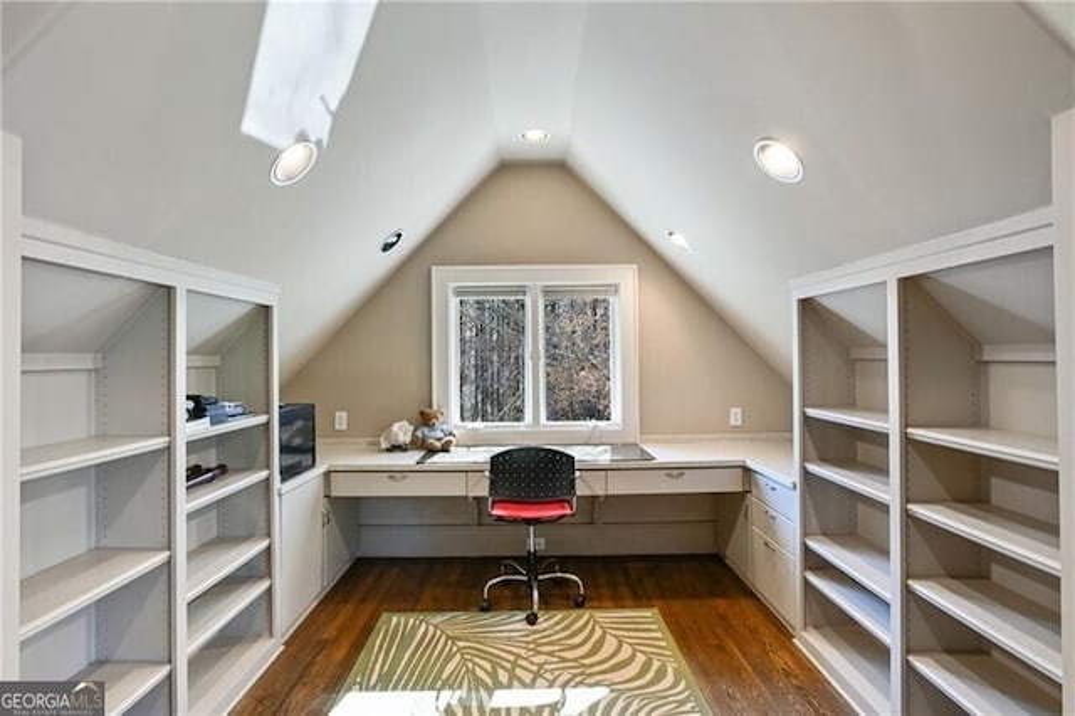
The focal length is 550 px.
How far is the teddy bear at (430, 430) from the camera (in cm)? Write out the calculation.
Edges: (412, 436), (456, 436)
Physical size ≈ 29.2 cm
Size in pixels = 456 - 412 = 44 px
Depth = focal length × physical size / size in pixels = 550 × 29.2 / 44 = 365.0 cm
